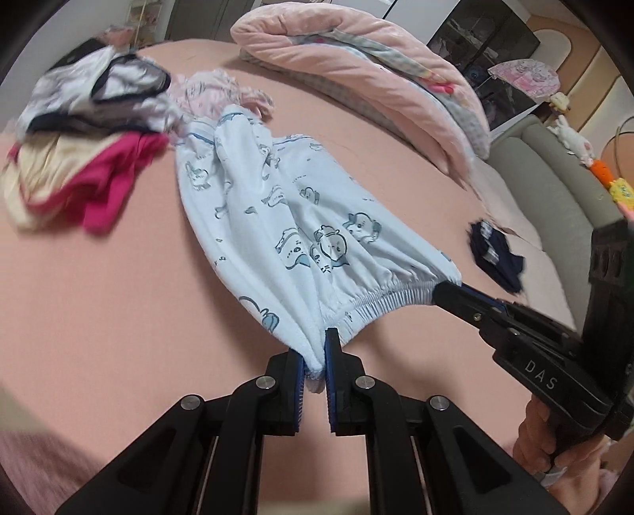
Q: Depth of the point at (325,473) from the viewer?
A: 15.8 cm
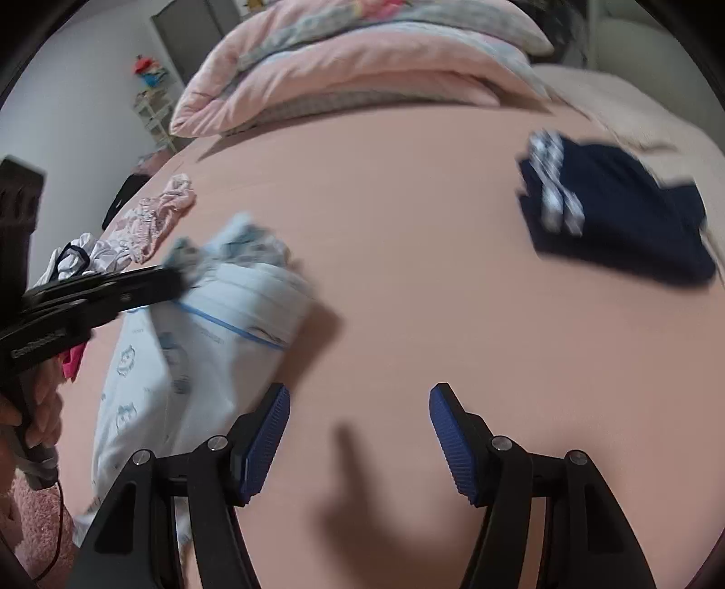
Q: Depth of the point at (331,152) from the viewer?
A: 36.7 cm
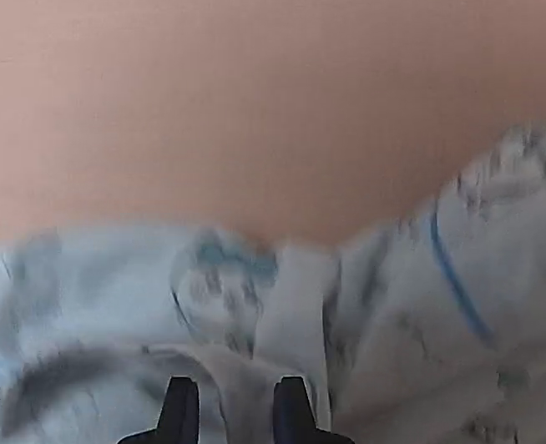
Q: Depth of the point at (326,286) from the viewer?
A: 15.3 cm
